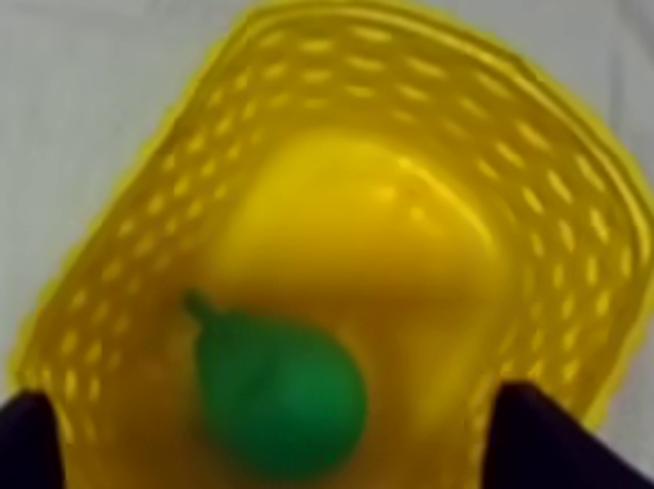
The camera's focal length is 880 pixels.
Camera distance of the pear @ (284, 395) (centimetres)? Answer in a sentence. The pear @ (284, 395) has a depth from the camera of 33.0 cm.
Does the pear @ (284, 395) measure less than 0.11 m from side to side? Yes.
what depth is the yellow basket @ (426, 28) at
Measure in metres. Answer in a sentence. Seen from the camera, the yellow basket @ (426, 28) lies at a depth of 0.301 m.
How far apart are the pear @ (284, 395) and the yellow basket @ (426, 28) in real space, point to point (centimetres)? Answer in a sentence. As the crow flies, the pear @ (284, 395) to the yellow basket @ (426, 28) is 14.5 cm.
